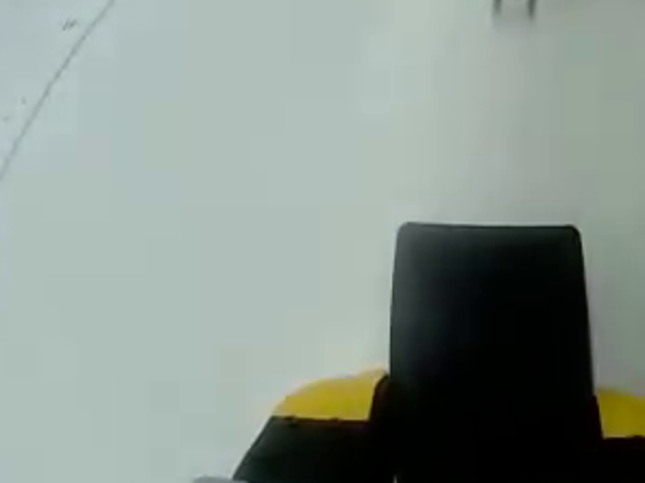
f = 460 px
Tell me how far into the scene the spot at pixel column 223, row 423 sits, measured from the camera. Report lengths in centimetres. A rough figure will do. 14 centimetres
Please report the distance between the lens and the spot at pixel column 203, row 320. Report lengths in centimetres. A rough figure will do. 16 centimetres
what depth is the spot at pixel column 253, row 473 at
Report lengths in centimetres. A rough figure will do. 8 centimetres
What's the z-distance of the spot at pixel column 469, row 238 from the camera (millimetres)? 121 millimetres
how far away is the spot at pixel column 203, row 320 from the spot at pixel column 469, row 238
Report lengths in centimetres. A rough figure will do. 9 centimetres
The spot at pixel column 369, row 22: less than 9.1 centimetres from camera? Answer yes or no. No
